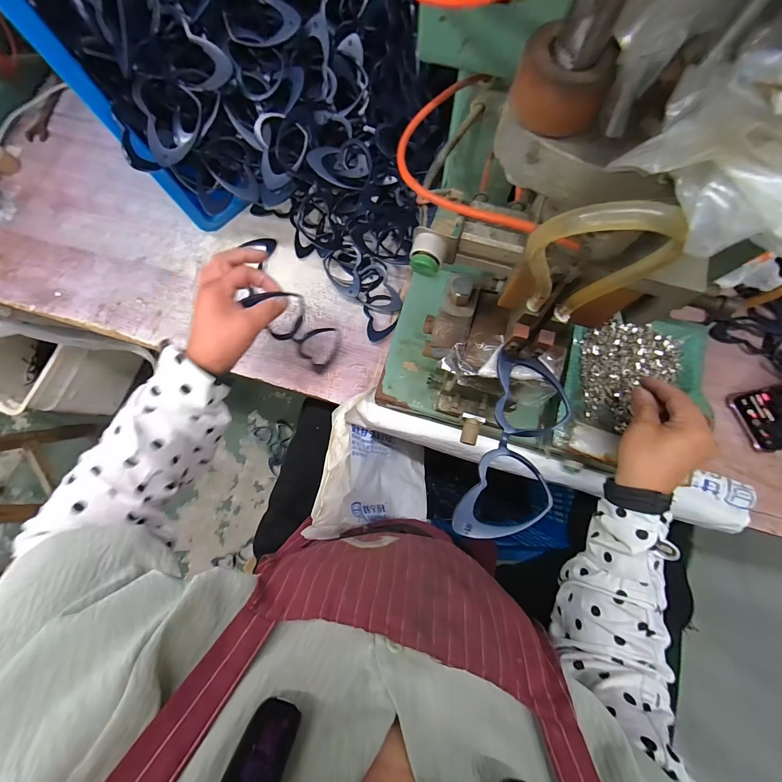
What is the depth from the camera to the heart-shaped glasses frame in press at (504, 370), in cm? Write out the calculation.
Edges: (534, 358), (482, 539)
True span across the line of sight ≈ 14.1 cm
Span in the image = √((534 − 482)² + (539 − 358)²) = 188 px
Focal length ≈ 340 px
Distance from the camera = focal length × true span / span in the image = 340 × 14.1 / 188 = 25.5 cm
